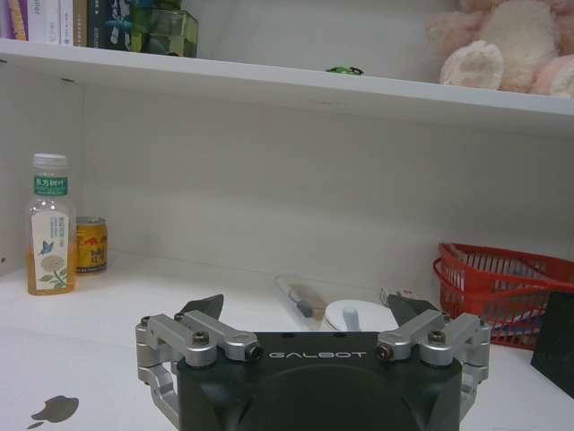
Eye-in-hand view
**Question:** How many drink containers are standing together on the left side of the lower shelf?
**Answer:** There are two drink containers there.

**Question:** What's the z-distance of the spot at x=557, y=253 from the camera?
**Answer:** 65.4 centimetres.

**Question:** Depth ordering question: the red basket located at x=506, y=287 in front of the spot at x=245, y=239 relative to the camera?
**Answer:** Yes.

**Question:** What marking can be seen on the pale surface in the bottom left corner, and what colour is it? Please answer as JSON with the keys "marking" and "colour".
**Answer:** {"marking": "apple-shaped logo", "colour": "grey"}

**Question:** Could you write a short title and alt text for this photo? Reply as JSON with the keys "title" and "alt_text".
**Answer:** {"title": "Gripper at the White Shelves", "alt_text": "A black and silver robot gripper in front of white shelves holding drinks, a basket, books and a soft toy."}

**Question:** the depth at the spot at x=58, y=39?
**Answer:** 49.0 centimetres.

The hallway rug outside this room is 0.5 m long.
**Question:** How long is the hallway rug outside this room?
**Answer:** It's 0.5 m long.

